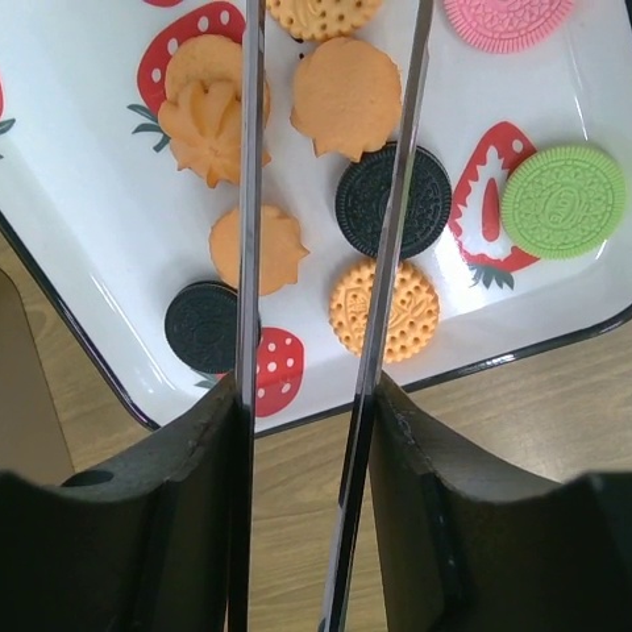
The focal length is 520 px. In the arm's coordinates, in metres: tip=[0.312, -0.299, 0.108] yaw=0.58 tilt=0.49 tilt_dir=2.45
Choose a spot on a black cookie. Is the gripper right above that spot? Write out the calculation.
Black cookie: pixel (200, 319)
Spot straight below the gripper: (338, 284)
Offset right in the image ≈ -0.065 m
Offset up in the image ≈ -0.021 m
Image right, in the arm's axes = (cos(yaw), sin(yaw)) = (cos(0.58), sin(0.58)) = (0.836, 0.548)
Image up, in the arm's axes = (-sin(yaw), cos(yaw)) = (-0.548, 0.836)
Move = offset right × image right + offset up × image up = -0.065 × (0.836, 0.548) + (-0.021) × (-0.548, 0.836) = (-0.043, -0.053) m
Target = tip + move = (0.312, -0.299) + (-0.043, -0.053) = (0.269, -0.352) m
Distance to move = √((-0.043)² + (-0.053)²) = 0.068 m
Lined up (within 0.02 m)? 0.068 ≥ 0.02, so no
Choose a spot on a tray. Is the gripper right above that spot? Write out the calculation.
Tray: pixel (99, 213)
Spot straight below the gripper: (338, 284)
Offset right in the image ≈ -0.114 m
Offset up in the image ≈ 0.025 m
Image right, in the arm's axes = (cos(yaw), sin(yaw)) = (cos(0.58), sin(0.58)) = (0.836, 0.548)
Image up, in the arm's axes = (-sin(yaw), cos(yaw)) = (-0.548, 0.836)
Move = offset right × image right + offset up × image up = -0.114 × (0.836, 0.548) + 0.025 × (-0.548, 0.836) = (-0.109, -0.042) m
Target = tip + move = (0.312, -0.299) + (-0.109, -0.042) = (0.203, -0.341) m
Distance to move = √((-0.109)² + (-0.042)²) = 0.117 m
Lined up (within 0.02 m)? 0.117 ≥ 0.02, so no
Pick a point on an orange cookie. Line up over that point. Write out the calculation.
Orange cookie: pixel (348, 84)
Spot straight below the gripper: (338, 284)
Offset right in the image ≈ 0.004 m
Offset up in the image ≈ 0.079 m
Image right, in the arm's axes = (cos(yaw), sin(yaw)) = (cos(0.58), sin(0.58)) = (0.836, 0.548)
Image up, in the arm's axes = (-sin(yaw), cos(yaw)) = (-0.548, 0.836)
Move = offset right × image right + offset up × image up = 0.004 × (0.836, 0.548) + 0.079 × (-0.548, 0.836) = (-0.040, 0.068) m
Target = tip + move = (0.312, -0.299) + (-0.040, 0.068) = (0.272, -0.231) m
Distance to move = √((-0.040)² + 0.068²) = 0.079 m
Lined up to begin with (within 0.02 m)? 0.079 ≥ 0.02, so no
